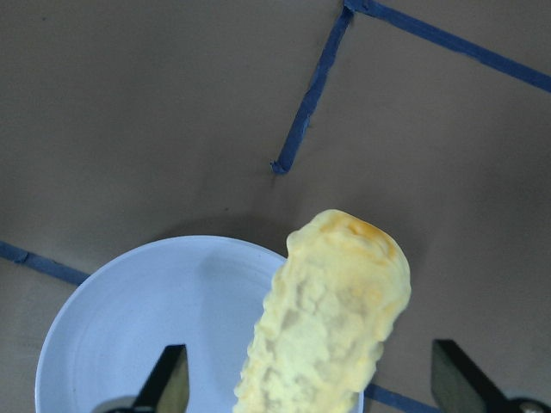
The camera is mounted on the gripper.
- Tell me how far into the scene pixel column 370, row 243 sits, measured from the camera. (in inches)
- 7.6 inches
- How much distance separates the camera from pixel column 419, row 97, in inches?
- 10.6 inches
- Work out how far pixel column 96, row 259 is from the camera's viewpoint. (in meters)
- 0.269 meters
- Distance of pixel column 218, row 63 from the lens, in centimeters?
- 26.6 centimeters
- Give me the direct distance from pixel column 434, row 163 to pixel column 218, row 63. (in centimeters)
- 15.9 centimeters
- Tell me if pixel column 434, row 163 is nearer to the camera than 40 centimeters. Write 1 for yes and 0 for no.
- 1
